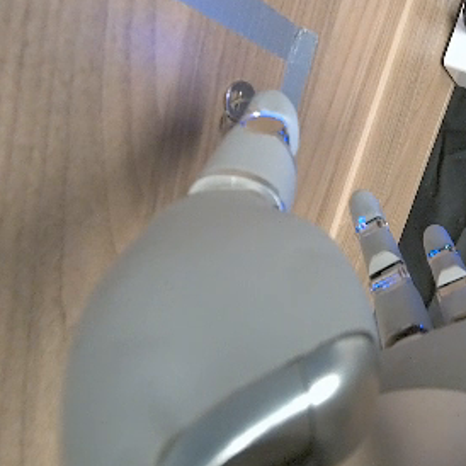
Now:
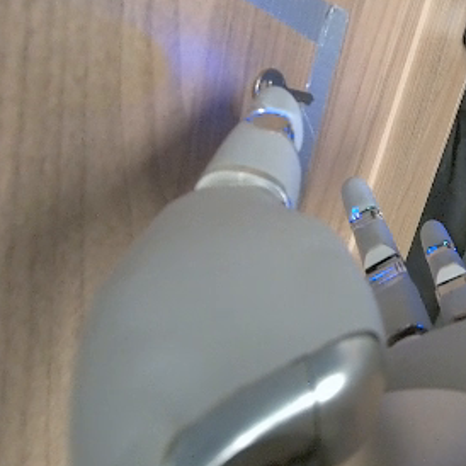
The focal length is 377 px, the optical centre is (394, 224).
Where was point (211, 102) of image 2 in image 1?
[184, 108]
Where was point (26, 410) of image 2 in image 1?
[6, 366]
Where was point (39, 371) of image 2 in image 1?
[20, 332]
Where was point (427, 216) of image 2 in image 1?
[414, 225]
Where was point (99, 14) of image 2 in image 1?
[85, 31]
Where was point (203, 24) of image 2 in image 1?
[177, 41]
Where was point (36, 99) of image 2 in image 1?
[28, 97]
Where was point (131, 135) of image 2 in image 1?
[110, 131]
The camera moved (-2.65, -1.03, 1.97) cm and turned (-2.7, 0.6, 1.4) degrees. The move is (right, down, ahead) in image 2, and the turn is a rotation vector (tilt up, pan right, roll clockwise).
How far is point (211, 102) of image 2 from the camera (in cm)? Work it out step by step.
Match in image 1: (184, 108)
Lens distortion: small, but non-square pixels can throw off triangulation
Depth ≈ 14.7 cm
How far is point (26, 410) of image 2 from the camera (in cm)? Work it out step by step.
Match in image 1: (6, 366)
Lens distortion: small, but non-square pixels can throw off triangulation
Depth ≈ 12.7 cm
